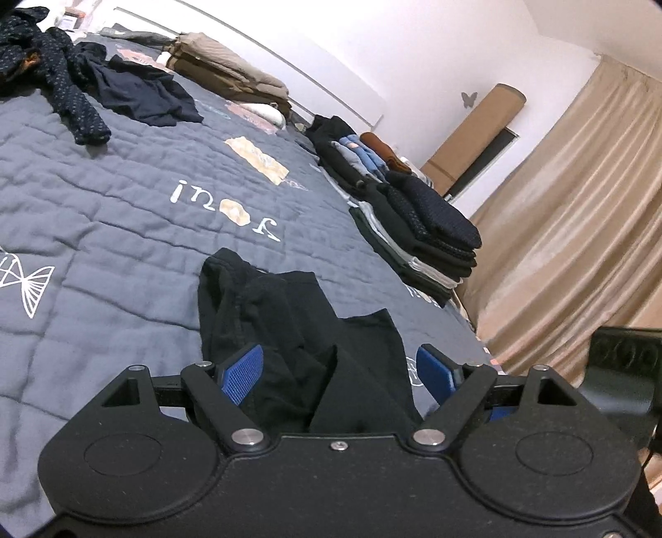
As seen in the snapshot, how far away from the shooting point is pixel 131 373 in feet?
0.271

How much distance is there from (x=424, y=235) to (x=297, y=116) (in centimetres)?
122.8

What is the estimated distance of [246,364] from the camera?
0.118 metres

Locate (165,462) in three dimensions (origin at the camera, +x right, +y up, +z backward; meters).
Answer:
(-0.035, -0.038, -0.047)

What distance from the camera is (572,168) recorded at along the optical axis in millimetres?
1323

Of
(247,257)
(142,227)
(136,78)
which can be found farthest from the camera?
(136,78)

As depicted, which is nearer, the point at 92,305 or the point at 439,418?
the point at 439,418

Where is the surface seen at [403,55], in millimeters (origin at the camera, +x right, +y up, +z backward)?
(398, 1373, -1577)

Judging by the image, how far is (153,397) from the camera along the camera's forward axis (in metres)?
0.072

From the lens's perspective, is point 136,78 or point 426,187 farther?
point 426,187

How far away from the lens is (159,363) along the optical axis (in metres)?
0.208

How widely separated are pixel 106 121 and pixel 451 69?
7.030 ft

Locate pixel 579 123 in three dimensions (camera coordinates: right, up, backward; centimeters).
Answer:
(148.6, 93.2, -132.0)

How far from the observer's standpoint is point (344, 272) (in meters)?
0.588

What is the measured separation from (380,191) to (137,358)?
0.864 meters

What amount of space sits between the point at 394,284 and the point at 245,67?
115.6 cm

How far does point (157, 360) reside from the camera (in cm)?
20.8

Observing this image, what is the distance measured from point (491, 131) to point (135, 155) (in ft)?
6.853

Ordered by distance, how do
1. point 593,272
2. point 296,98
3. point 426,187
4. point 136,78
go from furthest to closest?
point 296,98 > point 593,272 > point 426,187 > point 136,78

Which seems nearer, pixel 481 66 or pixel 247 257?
pixel 247 257

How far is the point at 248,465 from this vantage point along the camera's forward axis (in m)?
0.051

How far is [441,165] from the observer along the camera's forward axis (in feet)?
6.549

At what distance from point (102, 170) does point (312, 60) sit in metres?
1.530
